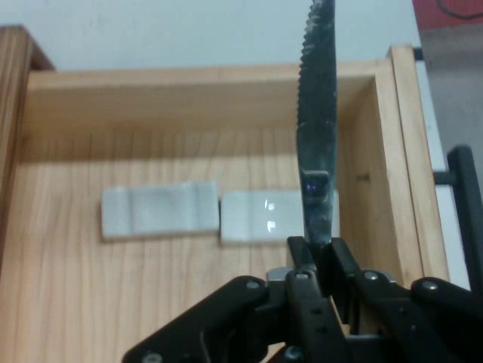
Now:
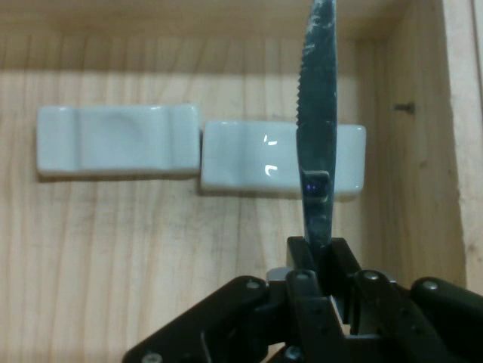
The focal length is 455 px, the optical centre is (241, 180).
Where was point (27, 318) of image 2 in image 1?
[96, 347]
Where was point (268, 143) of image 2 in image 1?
[268, 205]
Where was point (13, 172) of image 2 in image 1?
[83, 238]
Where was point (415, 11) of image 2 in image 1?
[365, 110]
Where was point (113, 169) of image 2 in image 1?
[156, 231]
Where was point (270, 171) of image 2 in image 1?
[271, 227]
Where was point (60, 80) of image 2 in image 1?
[115, 167]
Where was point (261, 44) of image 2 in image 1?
[260, 133]
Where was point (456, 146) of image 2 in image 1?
[392, 206]
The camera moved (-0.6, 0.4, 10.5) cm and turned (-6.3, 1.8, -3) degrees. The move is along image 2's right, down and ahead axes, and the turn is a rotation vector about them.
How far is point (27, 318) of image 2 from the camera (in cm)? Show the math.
Same point in image 1: (96, 347)
Lens distortion: small
With the camera's turn undone = (96, 347) rotated by (6.3, -1.8, 3) degrees = (78, 286)
Shift in x = 78 − 27 = 51 px
Pixels from centre = 78 − 241 = -163 px
Depth = (focal length × move right − pixels from centre × move ahead) ÷ shift = (455 × (-0.6) − (-163) × 10.5) ÷ 51 = (-273 − (-1711.5)) ÷ 51 = 1438.5 ÷ 51 = 28.2 cm
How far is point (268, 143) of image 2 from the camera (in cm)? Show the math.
Same point in image 1: (268, 205)
Lens distortion: small
With the camera's turn undone = (268, 205) rotated by (6.3, -1.8, 3) degrees = (254, 156)
Shift in x = 254 − 268 = -14 px
Pixels from centre = 254 − 241 = 13 px
Depth = (focal length × move right − pixels from centre × move ahead) ÷ shift = (455 × (-0.6) − 13 × 10.5) ÷ (-14) = (-273 − 136.5) ÷ (-14) = -409.5 ÷ (-14) = 29.2 cm
